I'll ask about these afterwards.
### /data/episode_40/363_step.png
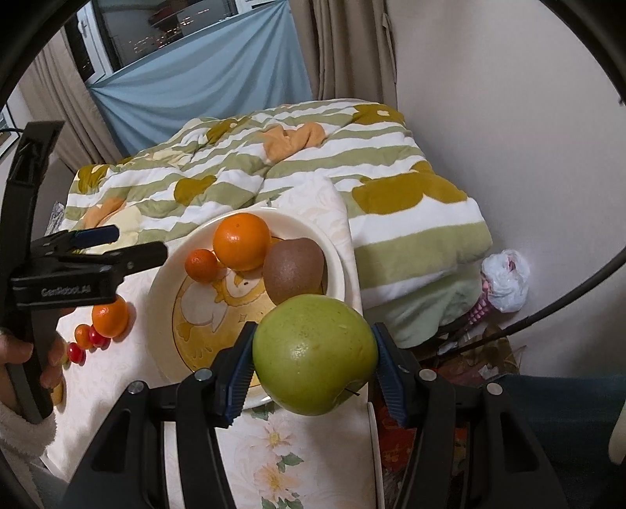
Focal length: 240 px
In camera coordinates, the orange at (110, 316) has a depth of 205 mm.
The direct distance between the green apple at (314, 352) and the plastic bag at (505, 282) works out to 598 mm.
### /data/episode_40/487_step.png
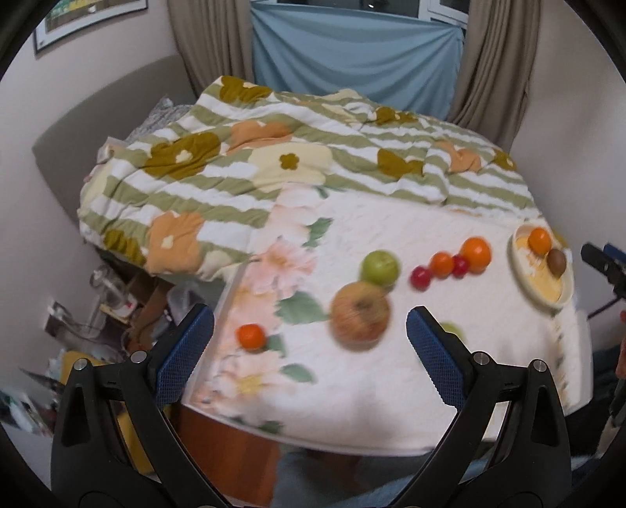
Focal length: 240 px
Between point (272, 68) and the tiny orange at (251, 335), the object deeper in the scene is point (272, 68).
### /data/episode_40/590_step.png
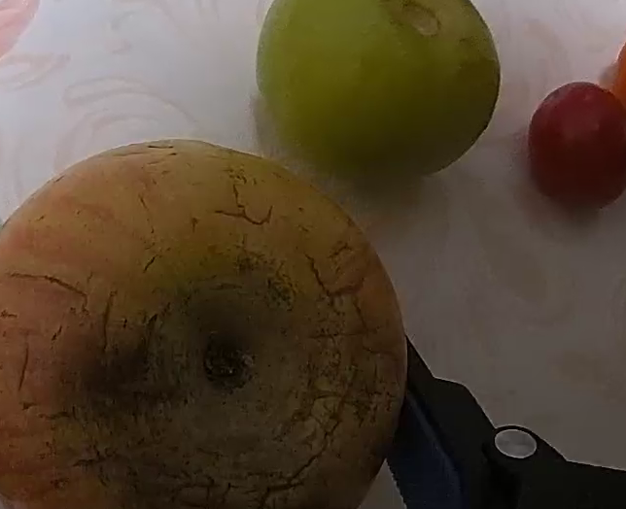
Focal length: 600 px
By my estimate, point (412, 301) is 144 mm from the camera.
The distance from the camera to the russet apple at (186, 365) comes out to 71 mm.
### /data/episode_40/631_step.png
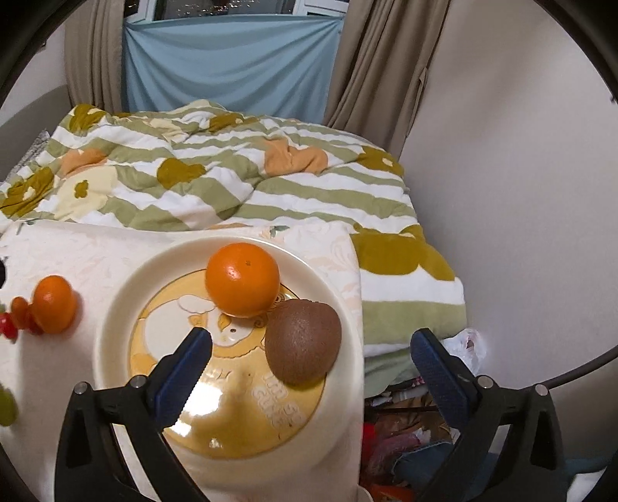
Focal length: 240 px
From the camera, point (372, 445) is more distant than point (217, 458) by 327 mm.
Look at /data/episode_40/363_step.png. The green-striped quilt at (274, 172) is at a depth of 676 mm.
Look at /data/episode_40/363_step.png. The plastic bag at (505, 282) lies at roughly 453 mm from the camera.
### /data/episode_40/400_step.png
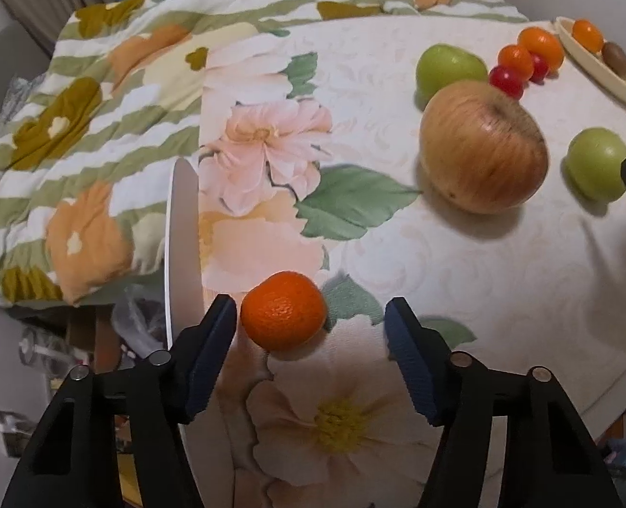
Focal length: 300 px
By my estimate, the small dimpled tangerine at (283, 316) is 112 mm from the camera.
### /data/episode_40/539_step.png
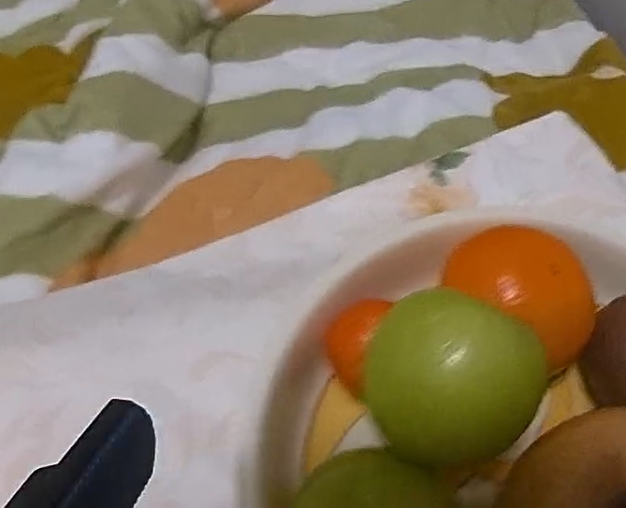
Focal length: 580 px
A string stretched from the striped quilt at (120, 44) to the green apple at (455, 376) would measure 497 mm.
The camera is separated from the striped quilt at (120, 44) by 516 mm.
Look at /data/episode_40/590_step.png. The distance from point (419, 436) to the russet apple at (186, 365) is 41 mm.
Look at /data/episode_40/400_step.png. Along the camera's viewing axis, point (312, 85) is 202 mm out.
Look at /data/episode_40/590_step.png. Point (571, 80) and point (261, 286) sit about 142 mm from each other.
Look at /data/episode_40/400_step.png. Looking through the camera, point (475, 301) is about 133 mm away.
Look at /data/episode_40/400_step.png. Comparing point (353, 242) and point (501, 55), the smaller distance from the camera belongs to point (353, 242).
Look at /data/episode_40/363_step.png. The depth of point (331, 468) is 135 mm.
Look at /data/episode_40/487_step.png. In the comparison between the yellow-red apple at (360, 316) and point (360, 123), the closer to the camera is the yellow-red apple at (360, 316).
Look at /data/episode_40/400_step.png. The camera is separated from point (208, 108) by 199 mm.
